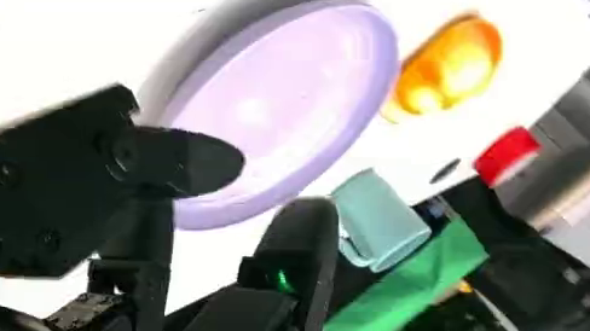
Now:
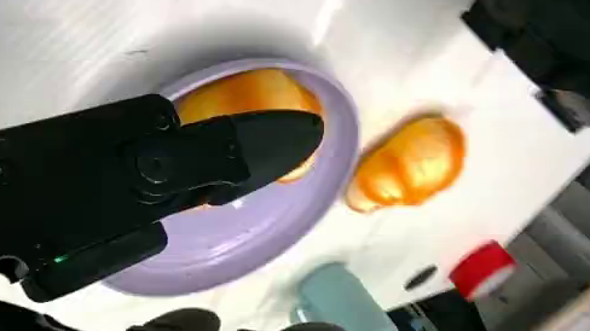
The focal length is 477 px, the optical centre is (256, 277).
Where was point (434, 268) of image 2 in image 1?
[458, 161]
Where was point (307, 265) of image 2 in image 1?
[342, 176]
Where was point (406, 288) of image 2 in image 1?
[431, 182]
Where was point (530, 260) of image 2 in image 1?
[549, 131]
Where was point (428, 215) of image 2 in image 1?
[460, 116]
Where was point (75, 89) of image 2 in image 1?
[145, 59]
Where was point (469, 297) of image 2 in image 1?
[491, 185]
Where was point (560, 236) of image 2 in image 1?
[582, 100]
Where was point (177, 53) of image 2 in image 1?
[234, 7]
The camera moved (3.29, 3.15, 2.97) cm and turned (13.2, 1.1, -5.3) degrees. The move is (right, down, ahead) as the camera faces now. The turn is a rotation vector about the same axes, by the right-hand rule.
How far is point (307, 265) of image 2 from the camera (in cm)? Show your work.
In image 1: (342, 176)
Lens distortion: small
Without the rotation = (342, 176) rotated by (-13.2, -1.1, 5.3) degrees = (335, 295)
Shift in y = 295 - 265 = 30 px
Pixels from centre = 295 - 277 = 18 px
Depth = (focal length * move down - pixels from centre * move ahead) / shift = (477 * 3.15 - 18 * 2.97) / 30 = (1502.55 - 53.46) / 30 = 1449.09 / 30 = 48.3 cm
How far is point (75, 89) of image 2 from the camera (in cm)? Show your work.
In image 1: (145, 59)
Lens distortion: small
Without the rotation = (145, 59) rotated by (-13.2, -1.1, 5.3) degrees = (158, 172)
Shift in x = 158 - 75 = 83 px
Pixels from centre = 158 - 256 = -98 px
Depth = (focal length * move right - pixels from centre * move ahead) / shift = (477 * 3.29 - (-98) * 2.97) / 83 = (1569.33 - (-291.06)) / 83 = 1860.39 / 83 = 22.4 cm
